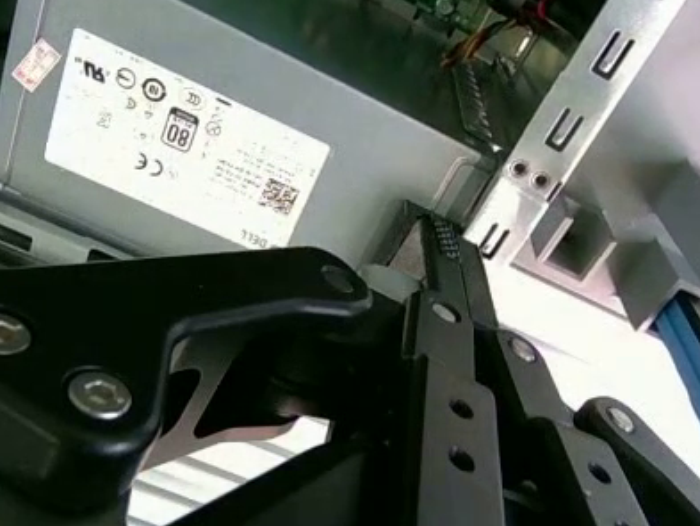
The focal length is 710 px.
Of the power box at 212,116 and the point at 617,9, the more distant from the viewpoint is the power box at 212,116.
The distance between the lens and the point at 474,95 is 256 mm.
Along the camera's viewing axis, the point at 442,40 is 332 mm out.
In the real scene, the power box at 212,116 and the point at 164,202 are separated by 32 mm, point to point.
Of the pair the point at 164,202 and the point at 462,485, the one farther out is the point at 164,202.
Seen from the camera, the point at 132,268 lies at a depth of 97 mm.
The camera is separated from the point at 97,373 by 77 mm.
